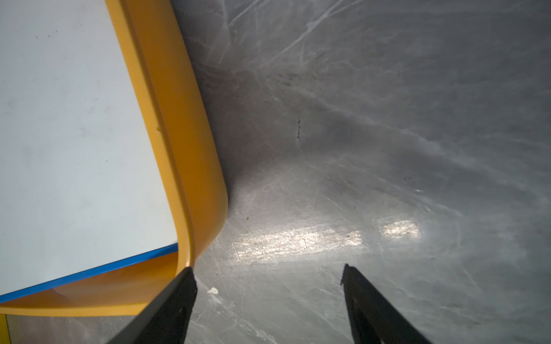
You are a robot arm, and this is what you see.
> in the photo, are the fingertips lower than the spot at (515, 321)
No.
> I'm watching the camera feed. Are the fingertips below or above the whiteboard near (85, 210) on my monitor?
Below.
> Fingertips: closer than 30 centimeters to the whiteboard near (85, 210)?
Yes.
